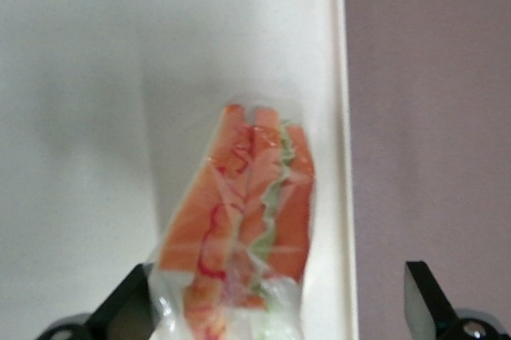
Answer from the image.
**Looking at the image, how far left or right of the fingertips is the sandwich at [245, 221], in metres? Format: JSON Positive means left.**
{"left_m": 0.014}

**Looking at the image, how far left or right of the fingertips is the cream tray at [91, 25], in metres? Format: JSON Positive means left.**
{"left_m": 0.104}

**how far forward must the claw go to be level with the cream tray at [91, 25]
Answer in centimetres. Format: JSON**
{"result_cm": 7.1}

